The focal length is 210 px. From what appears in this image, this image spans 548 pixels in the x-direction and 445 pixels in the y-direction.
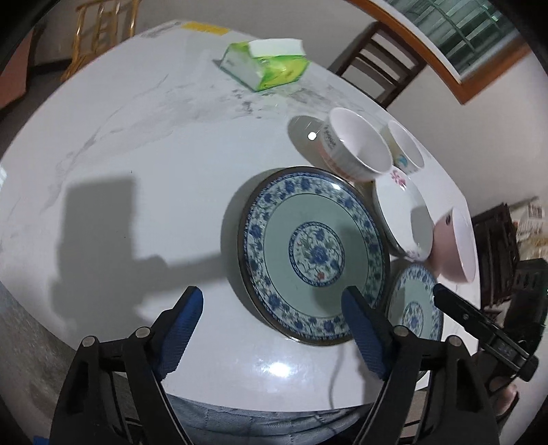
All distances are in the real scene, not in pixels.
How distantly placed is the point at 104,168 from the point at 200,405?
25.7cm

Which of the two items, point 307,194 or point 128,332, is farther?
point 307,194

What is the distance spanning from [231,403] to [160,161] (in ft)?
0.842

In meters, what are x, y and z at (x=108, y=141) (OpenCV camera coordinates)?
(-0.195, -0.108, 0.174)

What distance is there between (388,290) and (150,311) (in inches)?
11.62

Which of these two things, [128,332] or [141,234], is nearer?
[128,332]

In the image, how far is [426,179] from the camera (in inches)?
17.81

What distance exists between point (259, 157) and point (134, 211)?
155 millimetres

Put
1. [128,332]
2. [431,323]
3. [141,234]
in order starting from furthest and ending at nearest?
[431,323] > [141,234] > [128,332]

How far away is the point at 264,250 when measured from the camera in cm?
19.9

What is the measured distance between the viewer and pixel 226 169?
22.2cm

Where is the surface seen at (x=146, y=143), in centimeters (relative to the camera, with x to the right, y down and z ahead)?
(-14.4, -10.1, 19.4)

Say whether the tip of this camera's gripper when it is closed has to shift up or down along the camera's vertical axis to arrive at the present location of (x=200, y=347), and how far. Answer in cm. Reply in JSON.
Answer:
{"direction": "down", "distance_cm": 6.6}

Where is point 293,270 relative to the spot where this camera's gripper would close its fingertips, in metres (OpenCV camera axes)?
(0.021, 0.004, 0.077)

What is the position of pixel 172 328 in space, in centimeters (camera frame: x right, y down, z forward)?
(-4.1, 3.9, 7.3)

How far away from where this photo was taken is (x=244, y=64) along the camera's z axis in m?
0.254

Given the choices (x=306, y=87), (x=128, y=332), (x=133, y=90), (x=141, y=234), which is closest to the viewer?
(x=128, y=332)

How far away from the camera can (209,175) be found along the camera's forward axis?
212 mm

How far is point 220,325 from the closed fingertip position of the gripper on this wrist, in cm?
7.8

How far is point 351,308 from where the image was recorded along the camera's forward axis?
98 mm

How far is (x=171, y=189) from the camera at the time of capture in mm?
191

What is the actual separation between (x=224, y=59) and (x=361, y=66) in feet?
3.006

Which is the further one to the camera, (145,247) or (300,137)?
(300,137)

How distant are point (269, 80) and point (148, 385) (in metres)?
0.366

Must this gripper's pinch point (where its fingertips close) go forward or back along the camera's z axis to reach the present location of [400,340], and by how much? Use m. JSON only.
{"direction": "back", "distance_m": 0.066}

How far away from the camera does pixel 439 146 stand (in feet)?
3.377

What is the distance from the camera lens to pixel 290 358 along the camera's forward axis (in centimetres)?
18.3
